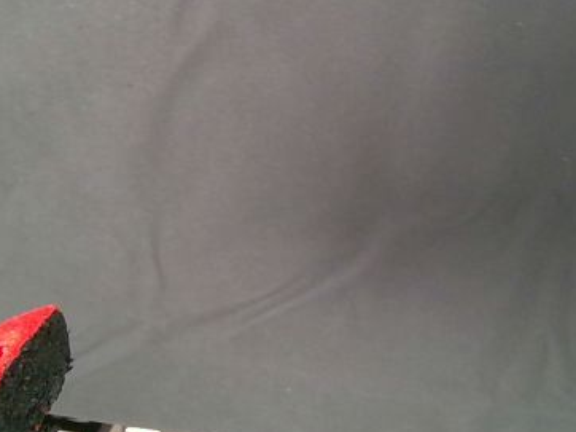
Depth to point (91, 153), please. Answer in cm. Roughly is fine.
Around 22 centimetres.
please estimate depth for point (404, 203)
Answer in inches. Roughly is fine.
Depth: 9 inches.
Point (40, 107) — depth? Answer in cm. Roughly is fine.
The camera is 21 centimetres from point (40, 107).
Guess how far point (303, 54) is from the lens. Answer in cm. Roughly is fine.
About 20 centimetres from the camera.
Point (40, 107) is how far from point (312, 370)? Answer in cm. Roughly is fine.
They're about 15 centimetres apart.
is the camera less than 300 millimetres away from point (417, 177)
Yes
